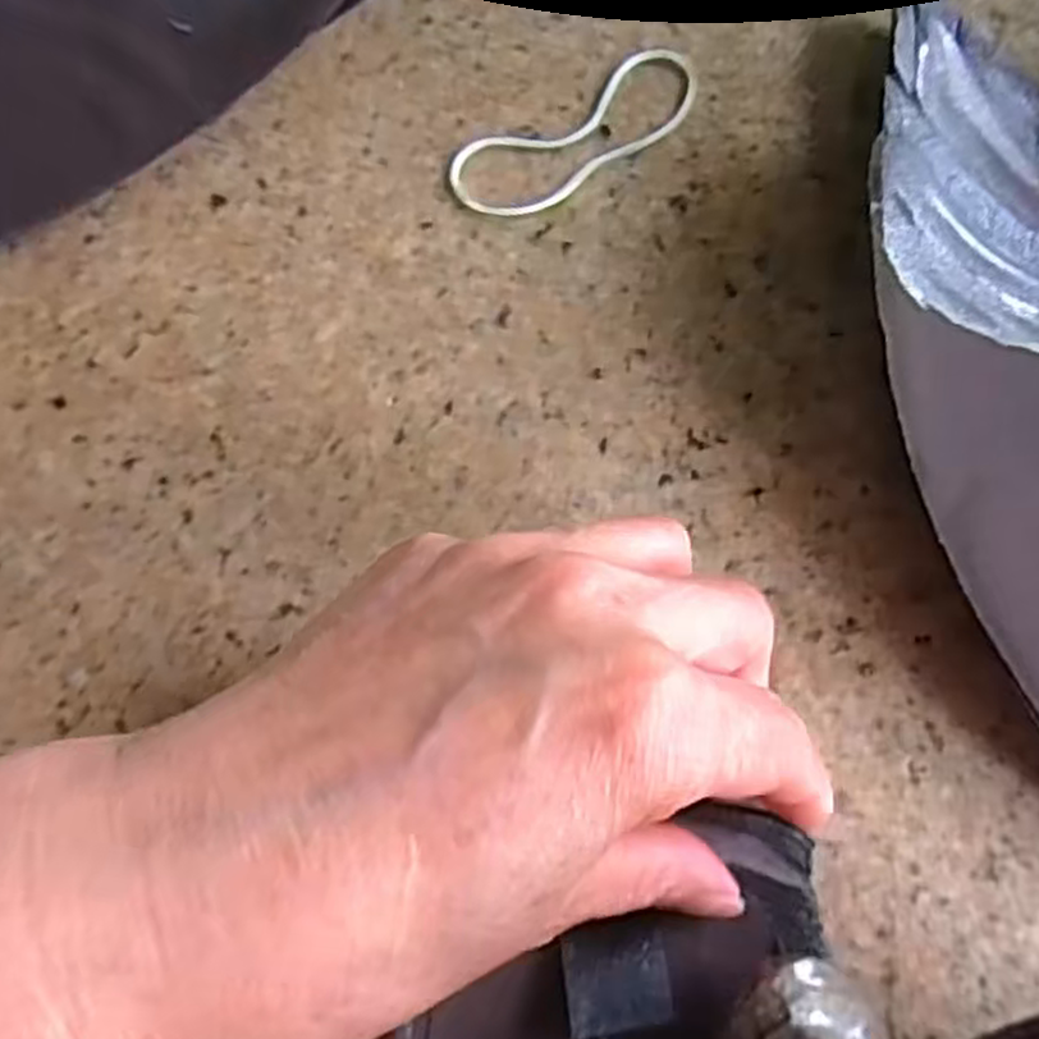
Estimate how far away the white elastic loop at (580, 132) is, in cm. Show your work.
Endpoints: (457, 203), (696, 76)
Actual span ≈ 6.6 cm
Apparent span = √((696 - 457)² + (203 - 76)²) = 271 px
Focal length ≈ 910 px
Distance from the camera = focal length × actual span / apparent span = 910 × 6.6 / 271 = 22.2 cm
